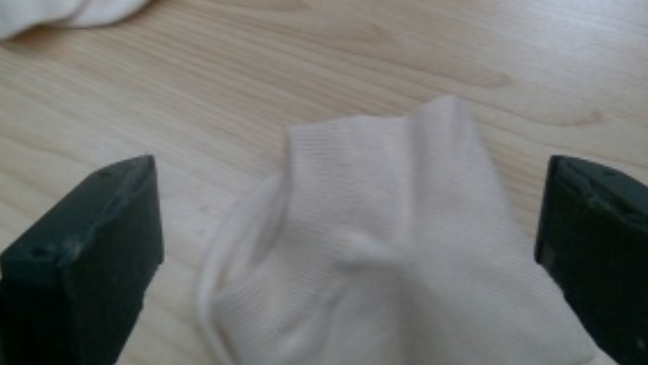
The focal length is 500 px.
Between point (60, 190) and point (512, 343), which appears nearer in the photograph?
point (512, 343)

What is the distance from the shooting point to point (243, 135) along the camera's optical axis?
0.170m

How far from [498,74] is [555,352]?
0.324 feet

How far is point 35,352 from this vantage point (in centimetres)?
6.6

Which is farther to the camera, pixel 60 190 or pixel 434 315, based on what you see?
pixel 60 190

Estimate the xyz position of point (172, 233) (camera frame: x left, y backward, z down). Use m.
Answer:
(0.047, -0.154, 0.016)

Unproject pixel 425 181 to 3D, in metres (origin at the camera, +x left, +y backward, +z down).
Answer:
(-0.028, -0.140, 0.000)

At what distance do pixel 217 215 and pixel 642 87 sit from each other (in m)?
0.159

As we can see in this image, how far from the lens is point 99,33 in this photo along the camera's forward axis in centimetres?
18.8

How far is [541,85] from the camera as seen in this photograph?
182 millimetres

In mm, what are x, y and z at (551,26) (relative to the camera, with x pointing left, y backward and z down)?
(-89, -194, -62)

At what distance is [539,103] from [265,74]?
9.9 centimetres

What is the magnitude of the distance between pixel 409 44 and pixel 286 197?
0.278ft

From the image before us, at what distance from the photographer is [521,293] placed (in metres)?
0.131

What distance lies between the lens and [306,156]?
14.5cm

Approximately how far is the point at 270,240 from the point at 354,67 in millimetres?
75

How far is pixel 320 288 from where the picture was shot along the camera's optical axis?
5.42 inches

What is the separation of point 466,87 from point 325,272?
0.090 meters

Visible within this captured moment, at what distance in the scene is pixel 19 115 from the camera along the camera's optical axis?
0.171m

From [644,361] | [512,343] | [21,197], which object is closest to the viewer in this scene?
[644,361]

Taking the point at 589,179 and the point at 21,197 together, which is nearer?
the point at 589,179

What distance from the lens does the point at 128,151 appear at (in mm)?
166

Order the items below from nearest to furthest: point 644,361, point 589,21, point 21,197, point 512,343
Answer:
point 644,361, point 512,343, point 21,197, point 589,21
